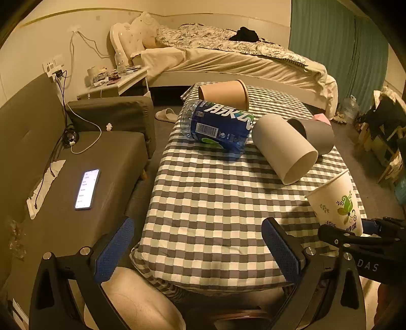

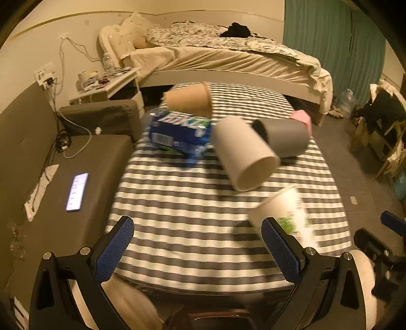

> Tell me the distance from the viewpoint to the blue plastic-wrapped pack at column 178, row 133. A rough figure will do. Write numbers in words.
Twenty-two centimetres.
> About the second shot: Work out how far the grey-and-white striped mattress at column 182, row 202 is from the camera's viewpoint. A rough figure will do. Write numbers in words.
Twenty-one centimetres.
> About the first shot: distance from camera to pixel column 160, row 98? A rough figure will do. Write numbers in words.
One hundred fifty-two centimetres.
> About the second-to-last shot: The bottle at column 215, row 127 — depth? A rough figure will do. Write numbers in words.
Twenty-two centimetres.
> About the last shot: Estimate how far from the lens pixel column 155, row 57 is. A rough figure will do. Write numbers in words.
One hundred one centimetres.
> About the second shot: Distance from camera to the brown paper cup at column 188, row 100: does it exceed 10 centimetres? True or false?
True.
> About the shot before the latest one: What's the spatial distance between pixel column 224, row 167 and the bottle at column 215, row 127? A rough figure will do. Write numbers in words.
Six centimetres.
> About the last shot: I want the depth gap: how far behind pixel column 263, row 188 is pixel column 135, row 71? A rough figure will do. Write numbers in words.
Seventy-five centimetres.
